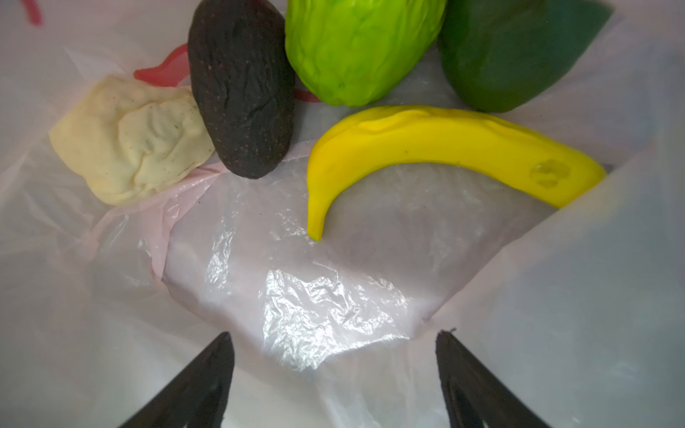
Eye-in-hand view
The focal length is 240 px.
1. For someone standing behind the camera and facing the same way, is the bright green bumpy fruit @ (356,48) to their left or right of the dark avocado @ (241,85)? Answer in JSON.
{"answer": "right"}
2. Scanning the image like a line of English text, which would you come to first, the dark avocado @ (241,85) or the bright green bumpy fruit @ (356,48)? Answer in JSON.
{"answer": "the dark avocado"}
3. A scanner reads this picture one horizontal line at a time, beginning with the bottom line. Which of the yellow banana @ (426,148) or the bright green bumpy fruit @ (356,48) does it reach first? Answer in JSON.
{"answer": "the yellow banana"}
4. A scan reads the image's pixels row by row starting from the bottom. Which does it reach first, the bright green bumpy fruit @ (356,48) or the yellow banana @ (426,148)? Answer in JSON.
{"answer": "the yellow banana"}
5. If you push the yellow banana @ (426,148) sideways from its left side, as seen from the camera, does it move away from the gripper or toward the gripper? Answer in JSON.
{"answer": "away from the gripper"}
